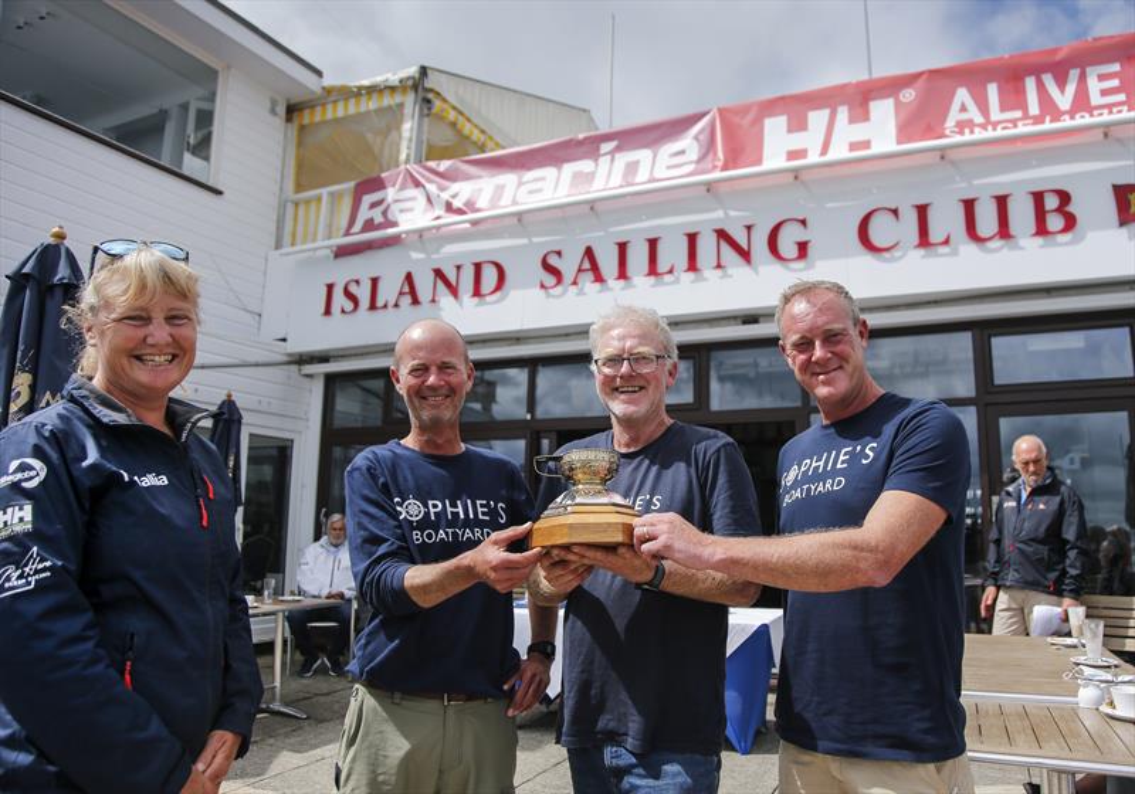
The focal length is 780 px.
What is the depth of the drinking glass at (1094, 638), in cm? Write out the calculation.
Edges: (1093, 618), (1093, 658)
True size ≈ 16.8 cm
Size in pixels = 658 - 618 = 40 px
Distance from the camera = focal length × true size / size in pixels = 780 × 16.8 / 40 = 327.6 cm
